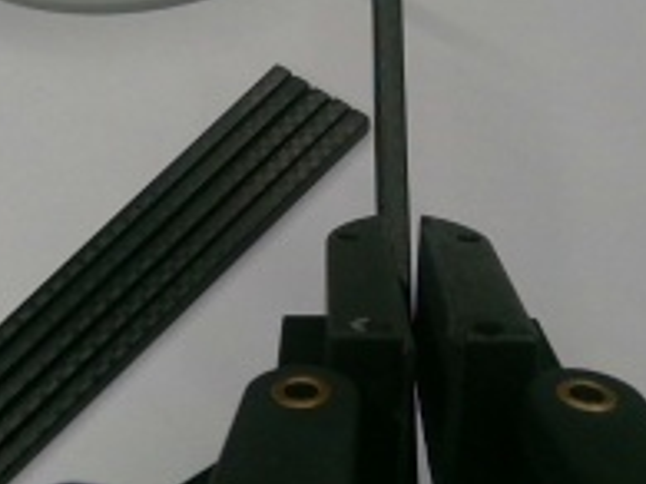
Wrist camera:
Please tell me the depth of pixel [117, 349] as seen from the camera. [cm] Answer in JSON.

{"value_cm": 16}

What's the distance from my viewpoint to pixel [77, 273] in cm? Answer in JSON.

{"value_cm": 17}

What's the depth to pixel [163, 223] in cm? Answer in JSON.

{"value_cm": 18}

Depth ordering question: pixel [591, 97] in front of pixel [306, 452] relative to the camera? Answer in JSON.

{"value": false}

